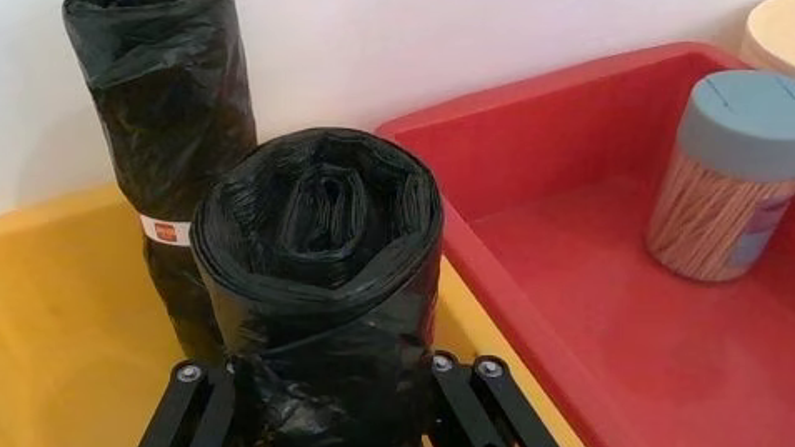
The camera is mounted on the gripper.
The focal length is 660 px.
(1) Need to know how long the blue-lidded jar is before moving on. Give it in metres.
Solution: ~0.092 m
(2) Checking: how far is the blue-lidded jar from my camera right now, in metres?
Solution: ~0.256 m
